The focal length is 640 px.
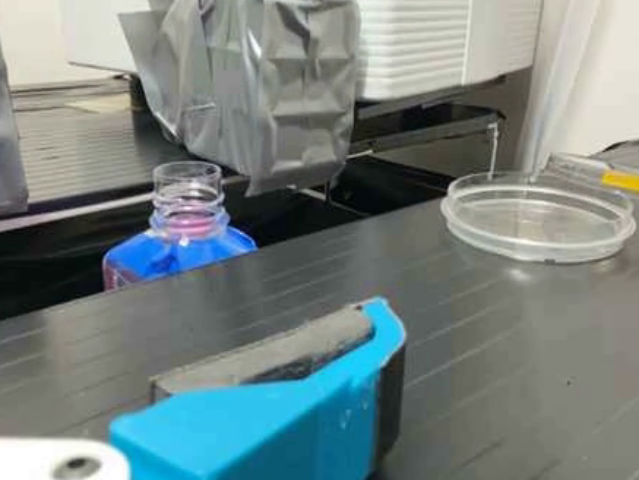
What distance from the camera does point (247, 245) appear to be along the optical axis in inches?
12.58

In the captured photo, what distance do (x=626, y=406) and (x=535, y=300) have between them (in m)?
0.072

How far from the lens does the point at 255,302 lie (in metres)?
0.254

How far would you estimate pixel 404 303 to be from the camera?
0.839 feet

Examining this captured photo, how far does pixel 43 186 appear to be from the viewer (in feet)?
1.296

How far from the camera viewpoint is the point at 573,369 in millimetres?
211

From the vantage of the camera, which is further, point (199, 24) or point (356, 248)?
point (199, 24)

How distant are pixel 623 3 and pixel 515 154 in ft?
0.618

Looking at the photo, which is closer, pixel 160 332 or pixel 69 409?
pixel 69 409

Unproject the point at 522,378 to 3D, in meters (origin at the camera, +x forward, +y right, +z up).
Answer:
(0.206, 0.065, -0.044)

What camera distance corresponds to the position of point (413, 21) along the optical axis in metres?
0.462

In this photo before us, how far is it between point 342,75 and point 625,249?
0.217 metres

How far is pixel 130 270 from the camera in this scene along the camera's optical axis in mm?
310

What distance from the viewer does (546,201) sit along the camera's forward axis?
0.370m

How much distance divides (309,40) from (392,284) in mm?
202

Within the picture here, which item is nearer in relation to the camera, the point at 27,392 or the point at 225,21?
the point at 27,392

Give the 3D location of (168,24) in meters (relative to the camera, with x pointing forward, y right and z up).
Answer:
(0.486, -0.115, 0.165)

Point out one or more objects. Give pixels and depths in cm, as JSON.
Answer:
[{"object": "petri dish", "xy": [540, 214], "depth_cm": 35.6}]
